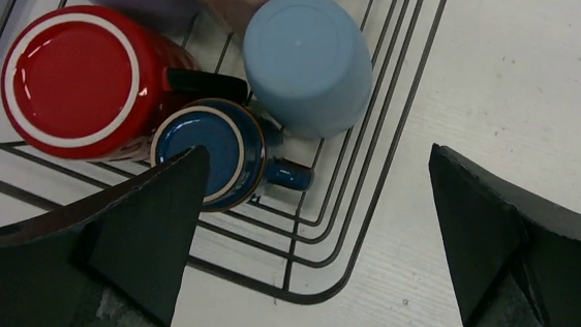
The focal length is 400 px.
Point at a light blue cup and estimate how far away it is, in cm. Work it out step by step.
Position in the image: (306, 56)
Edge pixels: (254, 92), (363, 38)
Apparent size = sqrt((363 - 254)**2 + (92 - 38)**2) = 122 px
Real size ~ 5.9 cm
Distance from the camera = focal length * real size / apparent size = 400 * 5.9 / 122 = 19.3 cm
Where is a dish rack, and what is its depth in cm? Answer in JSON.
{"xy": [287, 244], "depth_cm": 30.2}
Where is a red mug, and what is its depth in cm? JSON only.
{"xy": [93, 81], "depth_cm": 20.3}
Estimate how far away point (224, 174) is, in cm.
20.3
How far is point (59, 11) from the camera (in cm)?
20.8
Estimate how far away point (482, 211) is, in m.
0.10
